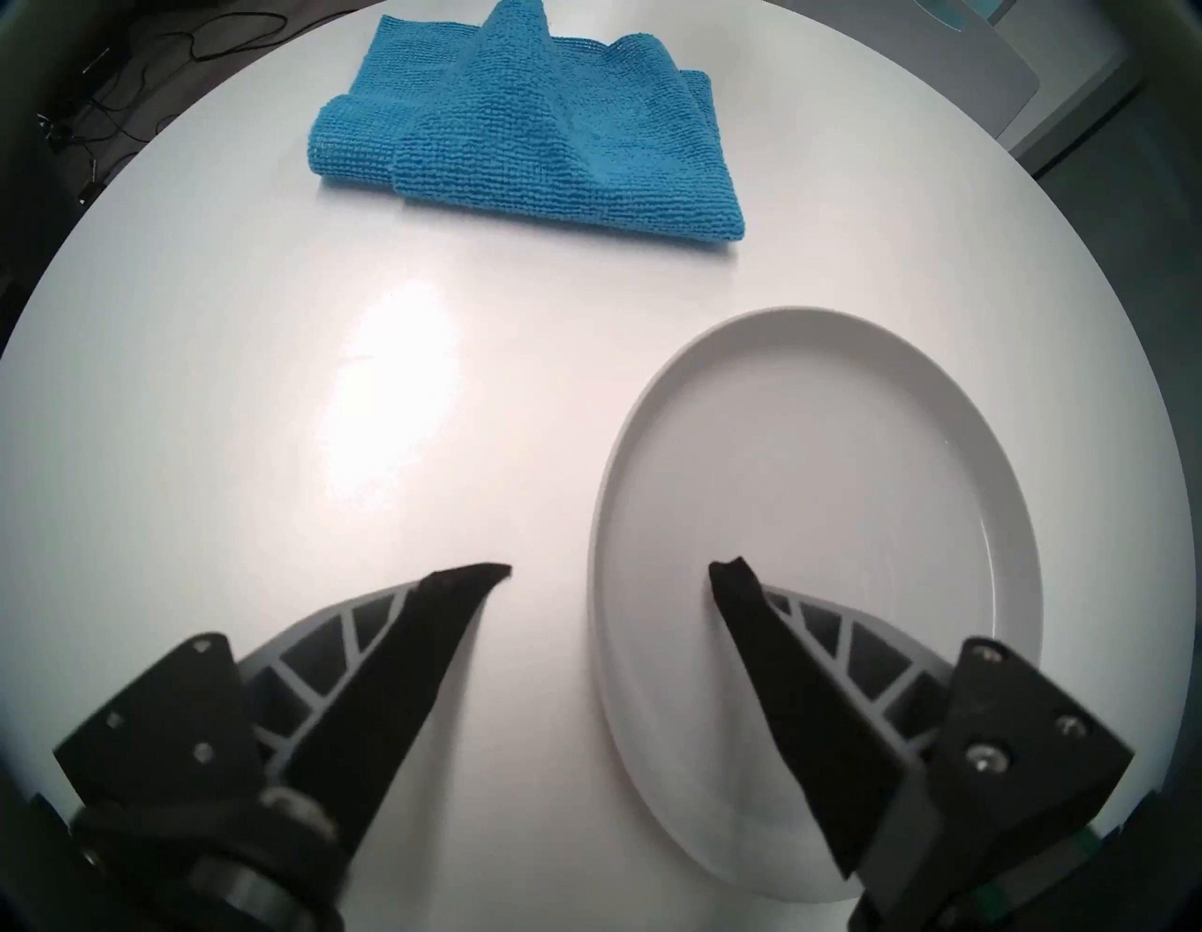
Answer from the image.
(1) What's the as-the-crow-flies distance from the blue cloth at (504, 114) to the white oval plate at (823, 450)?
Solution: Approx. 15.4 cm.
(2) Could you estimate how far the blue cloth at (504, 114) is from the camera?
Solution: Approx. 13.8 cm.
